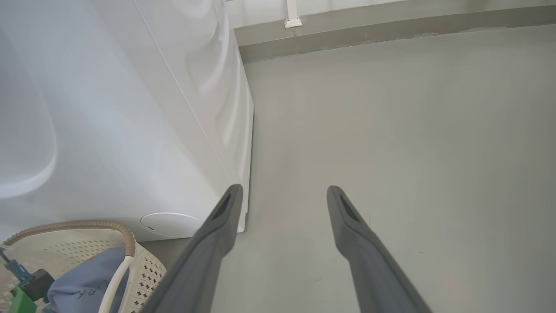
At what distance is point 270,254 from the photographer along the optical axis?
386 mm

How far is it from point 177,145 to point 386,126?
1.654 ft

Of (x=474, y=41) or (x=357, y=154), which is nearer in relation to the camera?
(x=357, y=154)

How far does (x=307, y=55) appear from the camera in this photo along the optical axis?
860mm

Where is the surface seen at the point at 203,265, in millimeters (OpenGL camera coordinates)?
(-22, -32, -64)

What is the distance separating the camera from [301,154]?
530mm

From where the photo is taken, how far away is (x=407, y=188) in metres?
0.425

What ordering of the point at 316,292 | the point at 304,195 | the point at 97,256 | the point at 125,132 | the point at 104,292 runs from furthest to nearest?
1. the point at 304,195
2. the point at 316,292
3. the point at 97,256
4. the point at 104,292
5. the point at 125,132

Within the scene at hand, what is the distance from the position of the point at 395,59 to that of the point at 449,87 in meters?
0.216

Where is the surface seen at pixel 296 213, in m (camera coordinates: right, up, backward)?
(0.041, -0.113, -0.429)

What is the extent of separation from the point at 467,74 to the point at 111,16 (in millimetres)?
862

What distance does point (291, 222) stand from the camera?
419mm

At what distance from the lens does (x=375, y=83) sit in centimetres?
67.1

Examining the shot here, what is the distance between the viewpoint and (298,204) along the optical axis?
44.2cm

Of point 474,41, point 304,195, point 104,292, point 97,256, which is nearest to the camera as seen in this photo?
point 104,292

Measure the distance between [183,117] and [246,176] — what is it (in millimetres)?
252

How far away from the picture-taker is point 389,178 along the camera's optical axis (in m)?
0.447

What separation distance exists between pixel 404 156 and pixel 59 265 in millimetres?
730

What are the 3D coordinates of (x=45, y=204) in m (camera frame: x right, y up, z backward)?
(-0.340, -0.070, -0.302)

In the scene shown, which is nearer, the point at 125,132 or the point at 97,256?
the point at 125,132

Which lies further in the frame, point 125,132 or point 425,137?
point 425,137

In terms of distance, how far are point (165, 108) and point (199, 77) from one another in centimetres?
9.9

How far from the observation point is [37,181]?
270 mm
